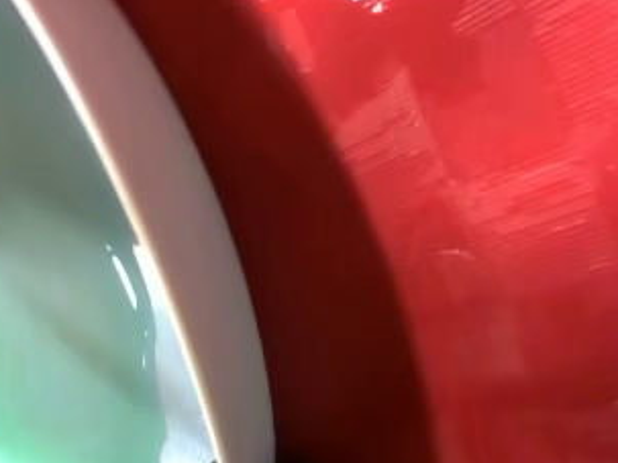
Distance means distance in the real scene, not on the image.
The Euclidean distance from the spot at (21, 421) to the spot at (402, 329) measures 96 millimeters.
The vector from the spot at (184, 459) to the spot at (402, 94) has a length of 68 millimeters.
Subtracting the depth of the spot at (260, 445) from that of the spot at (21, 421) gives 52 millimeters.
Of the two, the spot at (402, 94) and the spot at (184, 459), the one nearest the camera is the spot at (402, 94).
